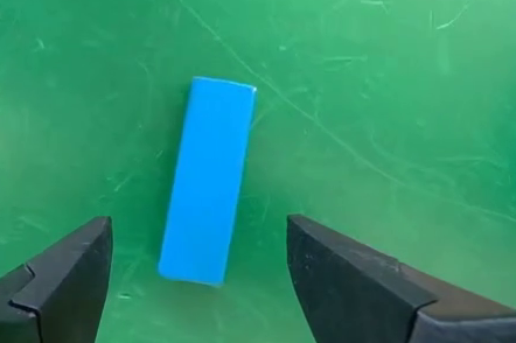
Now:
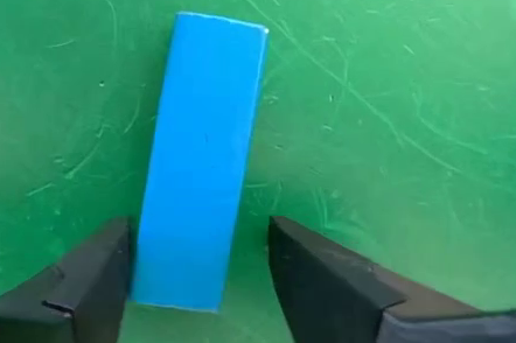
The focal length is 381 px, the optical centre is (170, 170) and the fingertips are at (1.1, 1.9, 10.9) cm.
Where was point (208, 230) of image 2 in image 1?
[214, 227]
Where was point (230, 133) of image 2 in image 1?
[229, 159]
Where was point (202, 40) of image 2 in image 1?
[211, 96]
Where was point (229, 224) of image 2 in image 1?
[229, 224]
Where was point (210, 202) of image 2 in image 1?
[216, 208]
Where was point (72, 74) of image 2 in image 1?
[119, 118]
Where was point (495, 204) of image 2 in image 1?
[434, 209]
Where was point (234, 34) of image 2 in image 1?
[232, 92]
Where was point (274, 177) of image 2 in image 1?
[264, 189]
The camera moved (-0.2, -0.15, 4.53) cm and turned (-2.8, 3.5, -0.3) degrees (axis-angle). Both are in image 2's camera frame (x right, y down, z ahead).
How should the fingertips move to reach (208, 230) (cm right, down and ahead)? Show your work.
Match in image 1: (214, 227)
Lens distortion: small
Corrected for the turn = (214, 227) rotated by (2.8, -3.5, 0.3) degrees = (190, 208)
Shift in y = 208 − 230 = -22 px
Pixels from centre = 208 − 170 = 38 px
Depth = (focal length × move down − pixels from centre × move ahead) ÷ shift = (381 × (-0.15) − 38 × 4.53) ÷ (-22) = (-57.15 − 172.14) ÷ (-22) = -229.29 ÷ (-22) = 10.4 cm
Right of the camera = (x − centre x) × depth ÷ focal length = (208 − 170) × 10.4 ÷ 381 = 1.0 cm
Down from the camera = (y − centre y) × depth ÷ focal length = (230 − 170) × 10.4 ÷ 381 = 1.6 cm
From the fingertips = (right, down, depth) − fingertips = (1.0, 1.6, 10.4) − (1.1, 1.9, 10.9) = (-0.1, -0.3, -0.5) cm
Between the fingers? yes
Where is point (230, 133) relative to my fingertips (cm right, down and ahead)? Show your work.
Match in image 1: (229, 159)
Lens distortion: small
Corrected for the turn = (229, 159) rotated by (2.8, -3.5, 0.3) degrees = (206, 141)
Shift in x = 206 − 230 = -24 px
Pixels from centre = 206 − 170 = 36 px
Depth = (focal length × move right − pixels from centre × move ahead) ÷ shift = (381 × (-0.2) − 36 × 4.53) ÷ (-24) = (-76.2 − 163.08) ÷ (-24) = -239.28 ÷ (-24) = 10.0 cm
Right of the camera = (x − centre x) × depth ÷ focal length = (230 − 170) × 10.0 ÷ 381 = 1.6 cm
Down from the camera = (y − centre y) × depth ÷ focal length = (133 − 170) × 10.0 ÷ 381 = -1.0 cm
From the fingertips = (right, down, depth) − fingertips = (1.6, -1.0, 10.0) − (1.1, 1.9, 10.9) = (0.5, -2.9, -0.9) cm
Between the fingers? no
